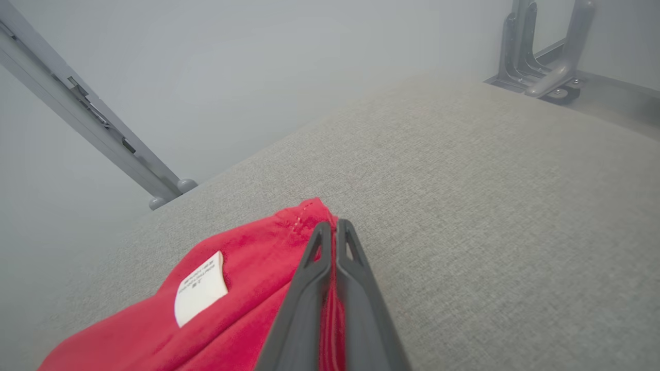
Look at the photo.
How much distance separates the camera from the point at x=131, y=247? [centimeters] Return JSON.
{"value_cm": 25.4}
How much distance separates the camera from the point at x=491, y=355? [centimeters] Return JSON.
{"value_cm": 10.8}
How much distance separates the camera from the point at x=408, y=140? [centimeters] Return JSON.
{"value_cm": 22.8}
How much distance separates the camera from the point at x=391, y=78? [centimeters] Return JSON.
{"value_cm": 62.8}
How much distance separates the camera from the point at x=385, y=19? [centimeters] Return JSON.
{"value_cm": 54.2}
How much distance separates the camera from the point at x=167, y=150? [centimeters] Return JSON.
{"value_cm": 54.9}
